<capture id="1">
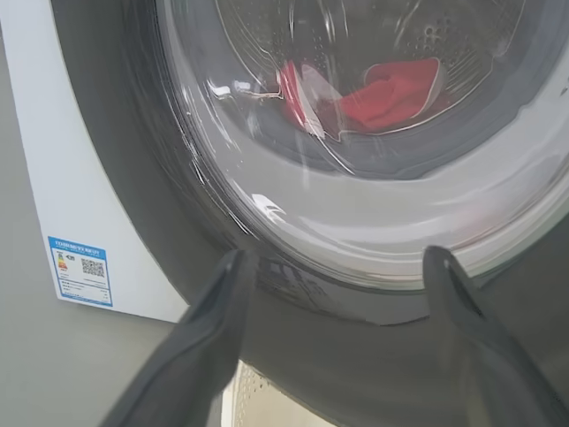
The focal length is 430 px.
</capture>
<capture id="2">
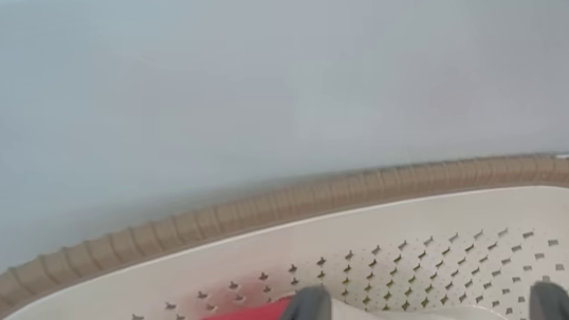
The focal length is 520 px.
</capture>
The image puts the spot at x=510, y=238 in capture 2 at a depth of 218 mm.
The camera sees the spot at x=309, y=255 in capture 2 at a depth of 225 mm.
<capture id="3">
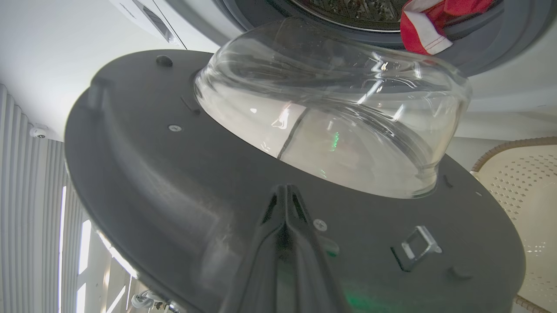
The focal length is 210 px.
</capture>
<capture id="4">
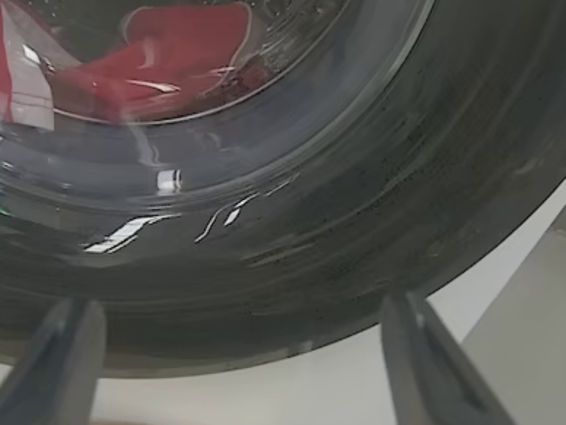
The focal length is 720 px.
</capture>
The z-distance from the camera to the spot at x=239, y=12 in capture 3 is 263 mm.
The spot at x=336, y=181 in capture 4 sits 370 mm from the camera.
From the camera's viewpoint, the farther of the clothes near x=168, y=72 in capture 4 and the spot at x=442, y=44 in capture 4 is the clothes near x=168, y=72 in capture 4.
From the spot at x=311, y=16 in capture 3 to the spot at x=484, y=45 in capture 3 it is 244 mm.
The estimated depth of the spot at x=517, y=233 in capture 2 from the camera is 214 mm.
